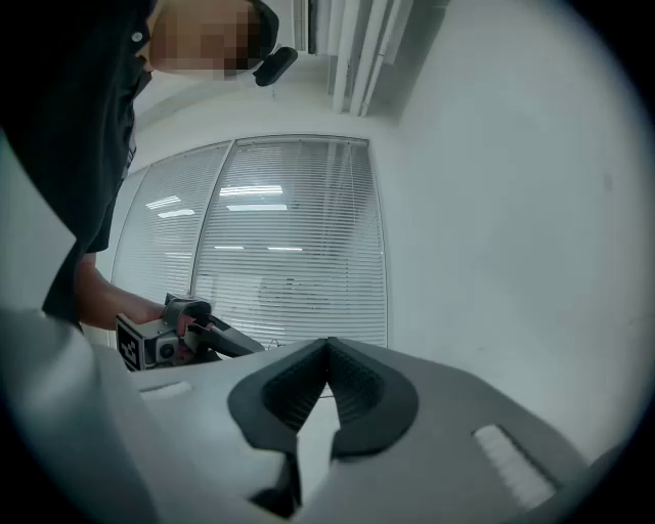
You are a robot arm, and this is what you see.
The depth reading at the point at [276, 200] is 82.5 cm.
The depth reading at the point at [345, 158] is 94.5 cm.
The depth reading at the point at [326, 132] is 94.7 cm.
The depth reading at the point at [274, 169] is 87.4 cm.
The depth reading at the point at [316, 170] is 89.5 cm.
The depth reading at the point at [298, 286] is 72.6 cm.
